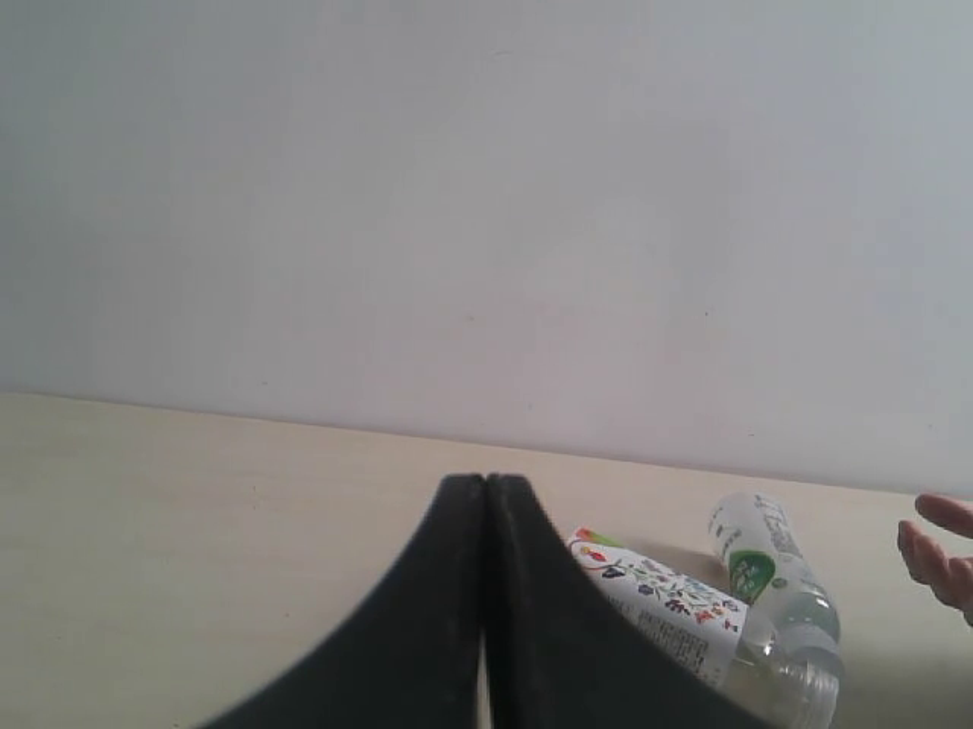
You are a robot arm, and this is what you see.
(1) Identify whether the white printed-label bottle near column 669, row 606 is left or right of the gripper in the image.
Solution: Right
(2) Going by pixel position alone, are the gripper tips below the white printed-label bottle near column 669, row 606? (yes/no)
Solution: No
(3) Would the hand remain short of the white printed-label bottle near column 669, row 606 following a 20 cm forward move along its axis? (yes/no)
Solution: Yes
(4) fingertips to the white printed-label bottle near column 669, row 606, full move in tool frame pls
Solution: Right by 10.5 cm / down by 22.9 cm / forward by 25.0 cm
